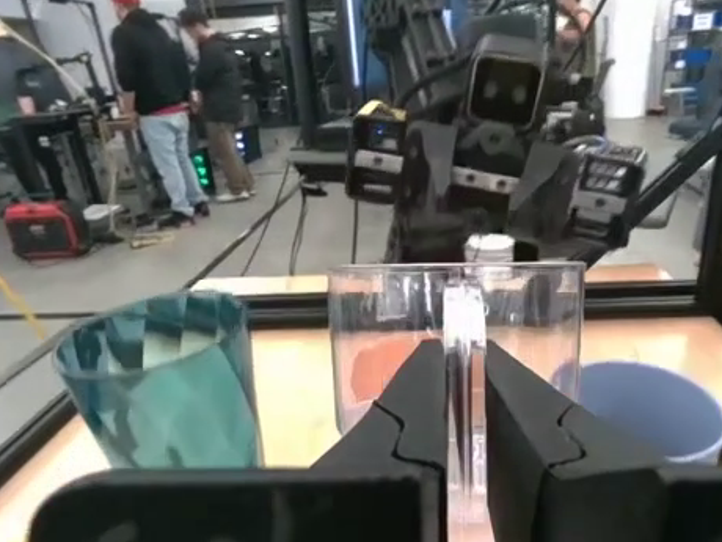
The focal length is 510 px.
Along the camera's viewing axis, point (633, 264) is thirty inches out.
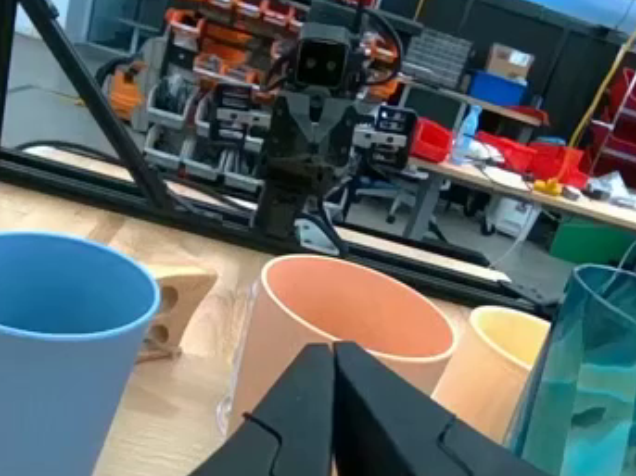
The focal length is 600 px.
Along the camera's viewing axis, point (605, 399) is nine inches out.
